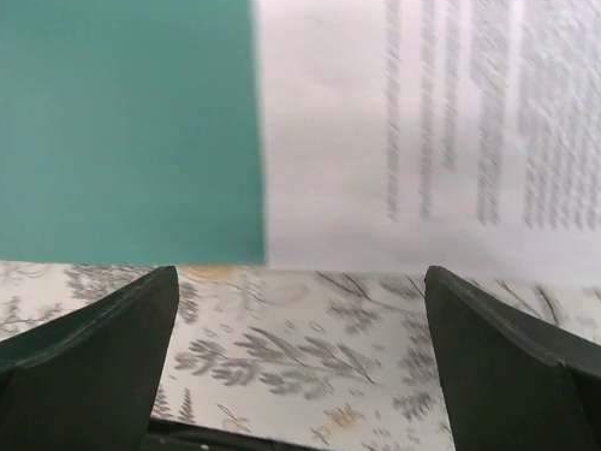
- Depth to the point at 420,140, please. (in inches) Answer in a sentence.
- It's roughly 7.3 inches from the lens.
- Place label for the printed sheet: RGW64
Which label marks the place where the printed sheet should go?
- The printed sheet should go to the place labelled RGW64.
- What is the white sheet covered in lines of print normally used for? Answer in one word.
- Reading
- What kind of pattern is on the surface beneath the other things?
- A leafy, floral pattern
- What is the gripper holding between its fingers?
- Nothing
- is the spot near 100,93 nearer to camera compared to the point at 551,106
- No
